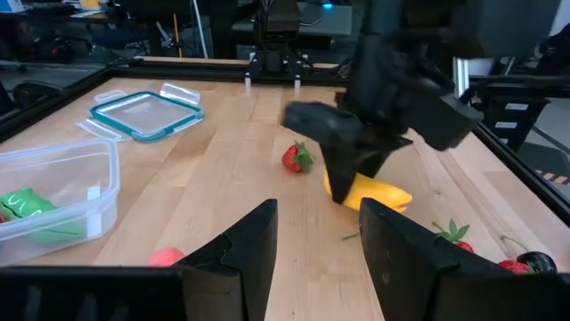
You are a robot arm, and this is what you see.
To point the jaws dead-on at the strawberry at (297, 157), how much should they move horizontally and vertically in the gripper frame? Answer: Right: 0.1 inches, down: 2.3 inches.
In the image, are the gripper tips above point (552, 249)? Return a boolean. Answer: True.
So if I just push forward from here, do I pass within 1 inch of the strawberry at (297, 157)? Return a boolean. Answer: False
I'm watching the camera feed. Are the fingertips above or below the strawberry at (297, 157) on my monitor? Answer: Below.
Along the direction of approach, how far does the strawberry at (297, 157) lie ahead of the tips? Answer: 9.5 inches.
